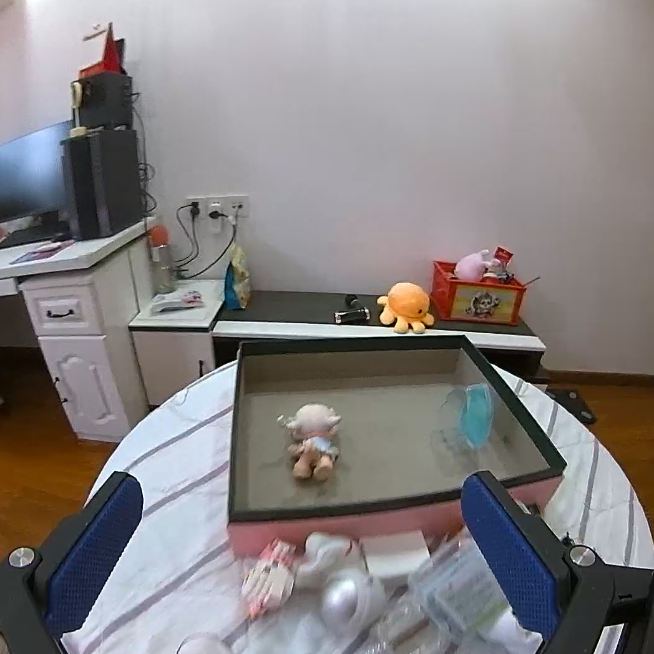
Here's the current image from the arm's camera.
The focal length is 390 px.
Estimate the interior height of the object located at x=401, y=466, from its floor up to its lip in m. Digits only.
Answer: 0.049
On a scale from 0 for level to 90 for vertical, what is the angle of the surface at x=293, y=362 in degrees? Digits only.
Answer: 79
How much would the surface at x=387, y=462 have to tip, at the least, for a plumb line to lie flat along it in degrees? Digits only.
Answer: 90
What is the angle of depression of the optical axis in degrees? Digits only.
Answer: 27
